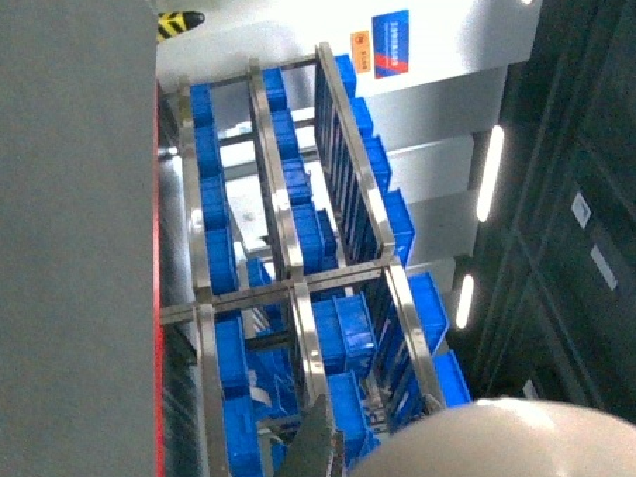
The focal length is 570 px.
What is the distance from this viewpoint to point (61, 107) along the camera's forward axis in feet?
1.907

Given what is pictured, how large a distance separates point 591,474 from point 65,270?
19.90 inches

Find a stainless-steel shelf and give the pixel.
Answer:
[289,283]

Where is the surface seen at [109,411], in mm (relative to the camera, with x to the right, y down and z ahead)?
(-196, 163, 517)

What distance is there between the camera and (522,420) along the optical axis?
77 millimetres

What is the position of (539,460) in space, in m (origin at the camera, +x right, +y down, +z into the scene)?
(0.028, 0.028, 0.069)

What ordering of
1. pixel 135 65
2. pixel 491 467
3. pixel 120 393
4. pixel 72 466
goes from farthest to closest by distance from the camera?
pixel 135 65 > pixel 120 393 > pixel 72 466 > pixel 491 467

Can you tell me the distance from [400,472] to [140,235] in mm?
721

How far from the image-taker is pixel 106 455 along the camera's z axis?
0.487 meters

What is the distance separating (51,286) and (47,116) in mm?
175

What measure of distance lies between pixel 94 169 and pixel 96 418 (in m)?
0.288

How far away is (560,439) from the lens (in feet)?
0.236

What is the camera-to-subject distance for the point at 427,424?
0.083 metres

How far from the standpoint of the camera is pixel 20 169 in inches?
18.15

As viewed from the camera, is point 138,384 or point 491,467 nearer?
point 491,467

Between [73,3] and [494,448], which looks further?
[73,3]

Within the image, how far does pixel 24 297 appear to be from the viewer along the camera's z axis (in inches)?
16.35

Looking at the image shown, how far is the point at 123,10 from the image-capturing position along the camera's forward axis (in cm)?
92.7
